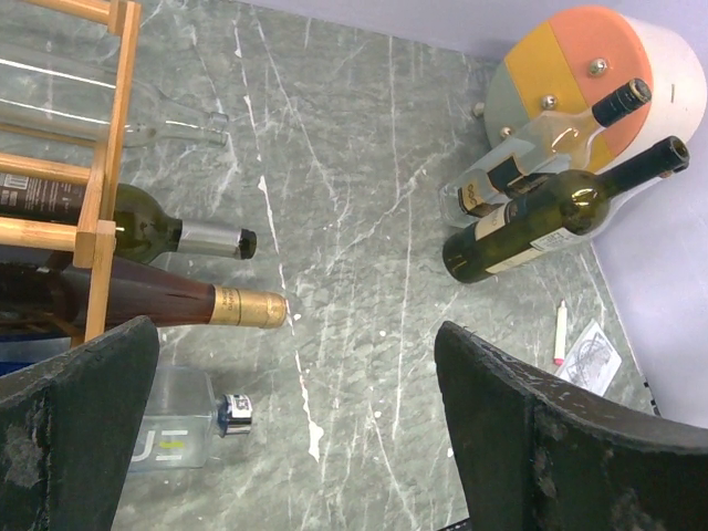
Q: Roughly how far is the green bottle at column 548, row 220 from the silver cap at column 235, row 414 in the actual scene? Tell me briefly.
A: Close to 387 millimetres.
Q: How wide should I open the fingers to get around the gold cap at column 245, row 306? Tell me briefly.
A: Probably around 27 millimetres.
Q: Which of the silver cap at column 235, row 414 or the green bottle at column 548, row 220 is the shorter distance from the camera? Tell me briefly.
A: the silver cap
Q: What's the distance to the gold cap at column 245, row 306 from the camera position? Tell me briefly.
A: Its depth is about 357 millimetres.
